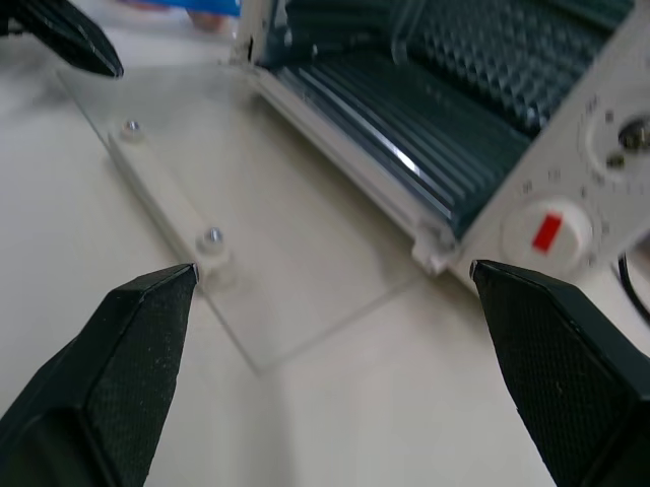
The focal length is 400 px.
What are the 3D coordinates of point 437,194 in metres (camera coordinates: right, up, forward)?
(0.083, 0.033, 0.283)

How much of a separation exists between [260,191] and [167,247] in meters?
0.084

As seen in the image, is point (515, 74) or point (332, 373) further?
point (515, 74)

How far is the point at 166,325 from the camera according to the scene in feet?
0.270

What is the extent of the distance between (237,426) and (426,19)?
0.435 m

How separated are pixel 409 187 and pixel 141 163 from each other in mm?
179

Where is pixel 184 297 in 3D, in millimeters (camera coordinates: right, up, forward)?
(-32, -13, 94)

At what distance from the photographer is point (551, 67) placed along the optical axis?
0.364 meters

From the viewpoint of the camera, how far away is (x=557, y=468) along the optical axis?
0.068 m

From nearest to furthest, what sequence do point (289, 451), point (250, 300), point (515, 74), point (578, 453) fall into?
point (578, 453) < point (289, 451) < point (250, 300) < point (515, 74)

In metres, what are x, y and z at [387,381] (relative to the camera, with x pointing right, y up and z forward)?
(0.036, -0.075, 0.212)

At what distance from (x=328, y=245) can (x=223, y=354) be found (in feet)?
0.349

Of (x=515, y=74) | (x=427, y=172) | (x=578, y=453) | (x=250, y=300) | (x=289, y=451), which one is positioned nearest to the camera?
(x=578, y=453)

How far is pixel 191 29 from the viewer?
1.543 feet

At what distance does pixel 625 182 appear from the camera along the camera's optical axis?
184 millimetres

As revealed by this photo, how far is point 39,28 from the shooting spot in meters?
0.265

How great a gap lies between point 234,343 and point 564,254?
0.565 feet

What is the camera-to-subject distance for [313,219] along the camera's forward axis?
11.29 inches

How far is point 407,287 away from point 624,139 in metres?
0.140

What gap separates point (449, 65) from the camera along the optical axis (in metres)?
0.427

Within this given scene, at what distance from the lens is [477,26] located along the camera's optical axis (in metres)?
0.400

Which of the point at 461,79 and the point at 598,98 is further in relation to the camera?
the point at 461,79

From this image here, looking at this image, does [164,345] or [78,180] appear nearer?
[164,345]
